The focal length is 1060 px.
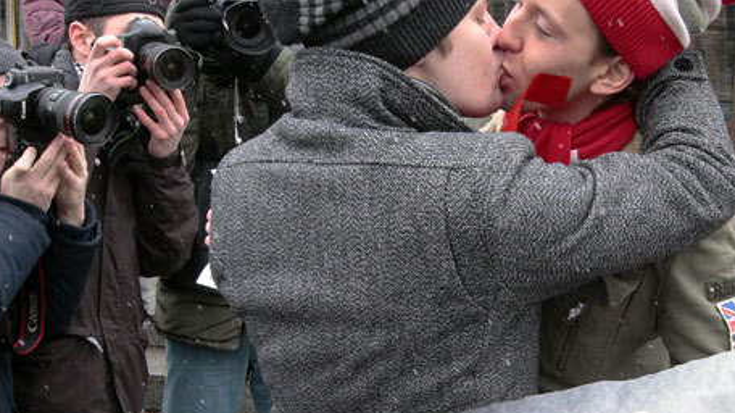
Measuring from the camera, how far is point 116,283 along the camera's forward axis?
9.75ft

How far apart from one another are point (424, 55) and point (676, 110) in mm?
358

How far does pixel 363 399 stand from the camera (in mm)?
1468

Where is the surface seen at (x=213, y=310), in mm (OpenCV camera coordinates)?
(-465, 314, 3184)

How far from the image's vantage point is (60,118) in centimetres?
243

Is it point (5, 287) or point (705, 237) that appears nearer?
point (705, 237)

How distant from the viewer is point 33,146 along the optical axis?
2.53 meters

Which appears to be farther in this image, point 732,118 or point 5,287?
point 732,118

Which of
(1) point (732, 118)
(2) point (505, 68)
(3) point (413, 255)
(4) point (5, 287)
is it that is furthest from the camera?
(1) point (732, 118)

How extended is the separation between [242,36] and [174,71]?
345mm

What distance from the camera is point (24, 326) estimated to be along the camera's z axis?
268cm

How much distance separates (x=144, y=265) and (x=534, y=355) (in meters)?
1.85

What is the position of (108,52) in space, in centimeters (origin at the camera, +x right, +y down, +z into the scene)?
(-69, -41, 281)

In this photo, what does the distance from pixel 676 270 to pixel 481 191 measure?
15.3 inches

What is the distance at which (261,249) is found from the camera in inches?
58.5

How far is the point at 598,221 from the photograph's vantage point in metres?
1.32

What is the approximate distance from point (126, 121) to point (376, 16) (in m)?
1.63

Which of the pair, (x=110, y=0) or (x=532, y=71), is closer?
(x=532, y=71)

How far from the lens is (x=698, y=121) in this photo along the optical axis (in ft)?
4.79

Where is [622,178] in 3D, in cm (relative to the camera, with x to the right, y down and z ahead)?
(32, -4, 136)

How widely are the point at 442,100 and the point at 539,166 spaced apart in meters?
0.18

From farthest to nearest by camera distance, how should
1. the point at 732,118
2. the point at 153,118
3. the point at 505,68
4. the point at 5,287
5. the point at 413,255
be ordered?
the point at 732,118
the point at 153,118
the point at 5,287
the point at 505,68
the point at 413,255

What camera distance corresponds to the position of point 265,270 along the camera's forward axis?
1.49m
